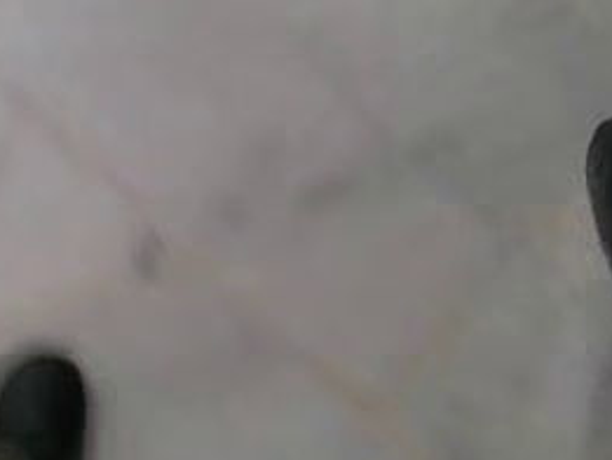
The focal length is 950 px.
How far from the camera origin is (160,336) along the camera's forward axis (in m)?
0.644

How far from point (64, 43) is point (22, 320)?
0.195 m

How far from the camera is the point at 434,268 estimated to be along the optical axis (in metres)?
0.674

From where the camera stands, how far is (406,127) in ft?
2.213

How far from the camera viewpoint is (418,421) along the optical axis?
0.669 metres

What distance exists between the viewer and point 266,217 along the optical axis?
657mm

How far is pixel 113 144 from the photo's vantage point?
644mm

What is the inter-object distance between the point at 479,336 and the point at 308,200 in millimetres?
147

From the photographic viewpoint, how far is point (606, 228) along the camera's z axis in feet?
0.353

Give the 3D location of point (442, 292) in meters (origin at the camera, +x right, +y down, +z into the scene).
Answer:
(0.090, 0.041, 0.674)

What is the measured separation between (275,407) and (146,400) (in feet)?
0.285

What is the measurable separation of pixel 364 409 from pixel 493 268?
0.427ft

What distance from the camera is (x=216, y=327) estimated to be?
25.54 inches

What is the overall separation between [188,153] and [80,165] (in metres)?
0.075

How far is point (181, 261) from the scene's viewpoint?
648 millimetres

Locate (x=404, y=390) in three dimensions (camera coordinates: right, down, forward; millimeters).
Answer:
(63, 107, 668)

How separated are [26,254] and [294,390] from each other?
0.203 metres

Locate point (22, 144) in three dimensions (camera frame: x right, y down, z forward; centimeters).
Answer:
(-19.6, -5.9, 63.5)
